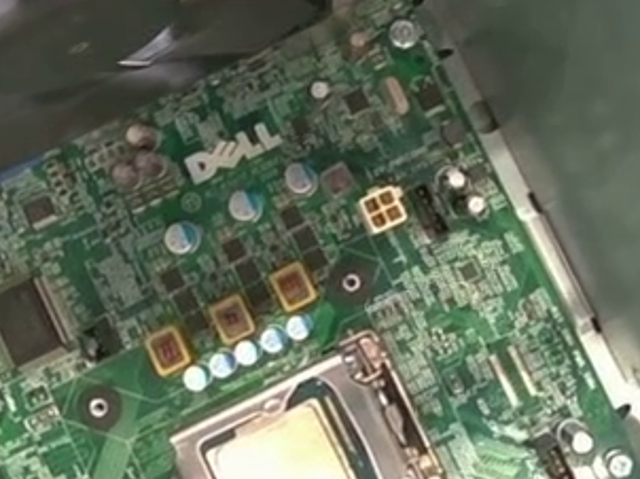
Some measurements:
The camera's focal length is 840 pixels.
Which sits closer to the camera, the point at x=598, y=111 or the point at x=39, y=30, in this frame?

the point at x=39, y=30

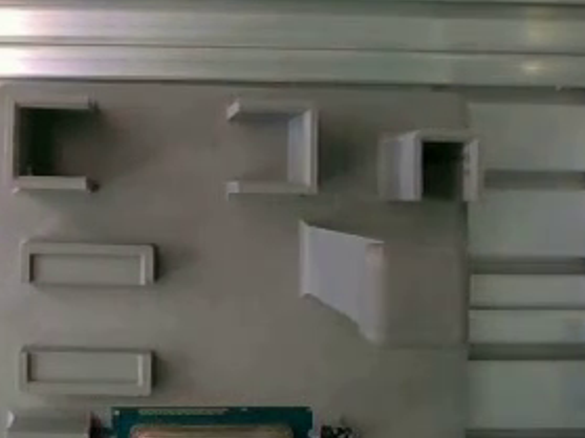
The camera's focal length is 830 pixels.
Which sits closer to the camera, the point at x=391, y=367 or the point at x=403, y=340, in this frame?

the point at x=403, y=340

